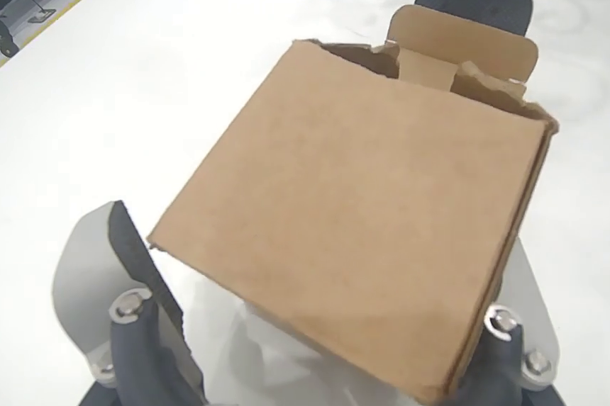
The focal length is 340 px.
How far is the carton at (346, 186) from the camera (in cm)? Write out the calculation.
Physical size ~ 8.7 cm
Endpoints: (231, 123), (501, 270)
Size in pixels = sqrt((501 - 231)**2 + (270 - 123)**2) = 307 px
Distance from the camera = focal length * physical size / size in pixels = 340 * 8.7 / 307 = 9.6 cm
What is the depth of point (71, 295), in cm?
7.8
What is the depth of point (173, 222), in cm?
9.4
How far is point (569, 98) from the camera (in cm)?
22.1
